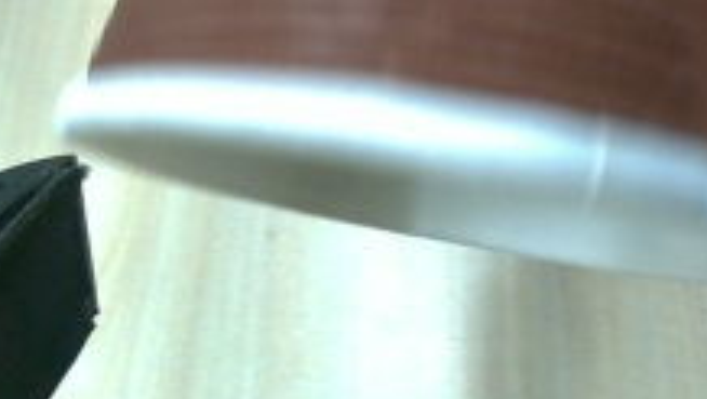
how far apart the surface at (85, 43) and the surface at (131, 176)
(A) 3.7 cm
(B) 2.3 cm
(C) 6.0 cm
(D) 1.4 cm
C

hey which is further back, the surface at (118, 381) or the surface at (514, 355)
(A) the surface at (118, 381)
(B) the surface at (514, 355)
A

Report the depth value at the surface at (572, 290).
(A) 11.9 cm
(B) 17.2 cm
B

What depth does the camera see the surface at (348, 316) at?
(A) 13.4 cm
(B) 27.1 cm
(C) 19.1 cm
C

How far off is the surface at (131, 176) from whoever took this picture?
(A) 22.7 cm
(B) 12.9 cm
A

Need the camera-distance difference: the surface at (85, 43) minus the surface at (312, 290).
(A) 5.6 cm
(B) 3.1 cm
A

